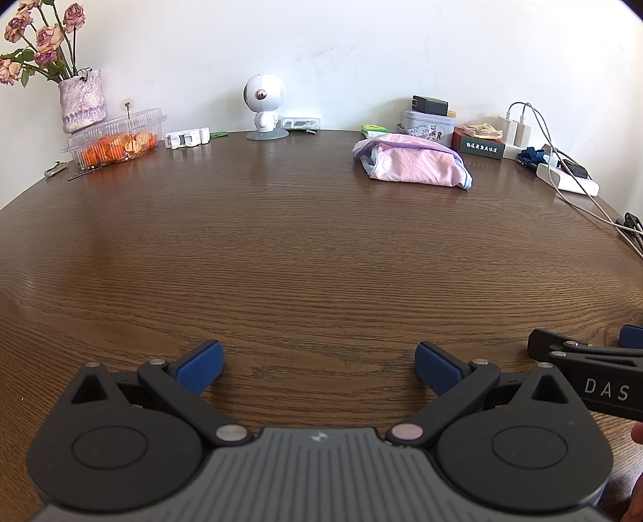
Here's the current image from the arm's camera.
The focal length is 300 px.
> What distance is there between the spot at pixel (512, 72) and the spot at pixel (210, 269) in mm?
728 millimetres.
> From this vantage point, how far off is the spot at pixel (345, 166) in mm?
394 millimetres.
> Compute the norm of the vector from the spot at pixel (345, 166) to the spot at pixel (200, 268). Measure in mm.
261 millimetres.
